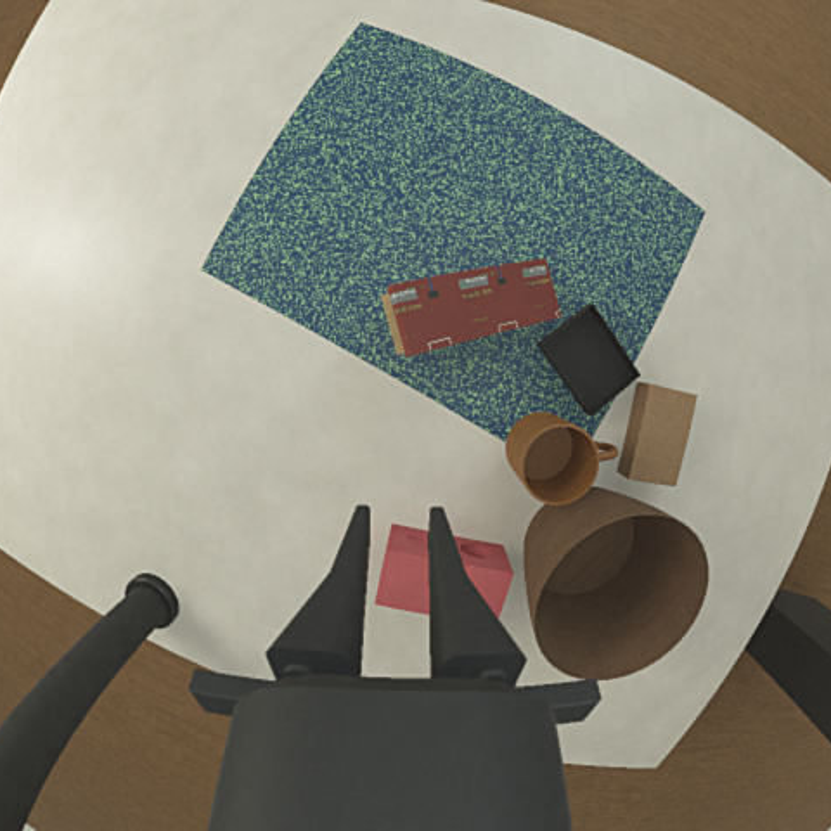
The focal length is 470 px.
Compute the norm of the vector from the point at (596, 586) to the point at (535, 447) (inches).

8.6

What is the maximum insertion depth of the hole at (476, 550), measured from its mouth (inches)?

0.5

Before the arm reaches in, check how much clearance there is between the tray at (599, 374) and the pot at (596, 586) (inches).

3.4

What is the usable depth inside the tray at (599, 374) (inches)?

0.8

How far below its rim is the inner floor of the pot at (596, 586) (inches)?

6.3

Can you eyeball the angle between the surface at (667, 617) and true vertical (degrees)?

5

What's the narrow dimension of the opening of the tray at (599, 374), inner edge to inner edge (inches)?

3.0

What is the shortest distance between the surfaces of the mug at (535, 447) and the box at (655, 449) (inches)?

1.3

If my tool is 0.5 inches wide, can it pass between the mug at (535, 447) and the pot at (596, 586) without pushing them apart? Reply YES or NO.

NO

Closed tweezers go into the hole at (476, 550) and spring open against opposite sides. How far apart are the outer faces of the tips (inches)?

1.6

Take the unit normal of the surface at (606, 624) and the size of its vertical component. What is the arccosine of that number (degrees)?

82

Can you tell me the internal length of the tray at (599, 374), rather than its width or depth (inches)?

4.0

